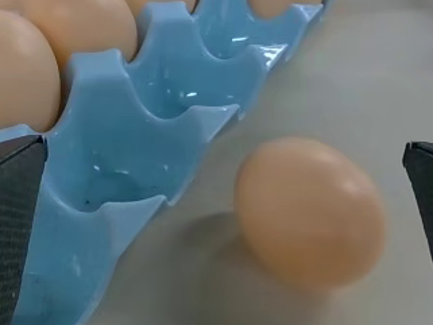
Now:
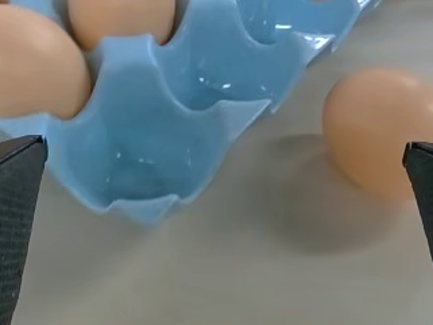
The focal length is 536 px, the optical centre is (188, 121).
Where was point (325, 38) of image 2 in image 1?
[229, 108]
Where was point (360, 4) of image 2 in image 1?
[268, 62]
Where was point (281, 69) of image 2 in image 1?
[181, 150]
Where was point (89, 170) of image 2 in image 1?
out of view
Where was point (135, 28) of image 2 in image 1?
[11, 117]
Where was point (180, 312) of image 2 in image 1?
out of view
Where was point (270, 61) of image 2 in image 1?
[169, 140]
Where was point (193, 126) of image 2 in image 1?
[78, 233]
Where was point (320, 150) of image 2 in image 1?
[234, 233]
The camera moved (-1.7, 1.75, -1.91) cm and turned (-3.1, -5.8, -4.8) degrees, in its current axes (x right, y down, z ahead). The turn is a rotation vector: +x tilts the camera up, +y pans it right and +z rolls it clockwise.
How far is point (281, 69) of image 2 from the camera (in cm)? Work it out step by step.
Same point in image 1: (181, 150)
Lens distortion: small
Corrected for the turn = (181, 150) rotated by (3.1, 5.8, 4.8) degrees = (234, 123)
Shift in y = 123 - 69 = 54 px
Pixels from centre = 123 - 121 = 2 px
Depth = (focal length * move down - pixels from centre * move ahead) / shift = (536 * 1.75 - 2 * (-1.91)) / 54 = (938 - (-3.82)) / 54 = 941.82 / 54 = 17.4 cm
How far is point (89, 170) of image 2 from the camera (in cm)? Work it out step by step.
Same point in image 1: out of view, so can't triangulate
Depth ~ 14.9 cm
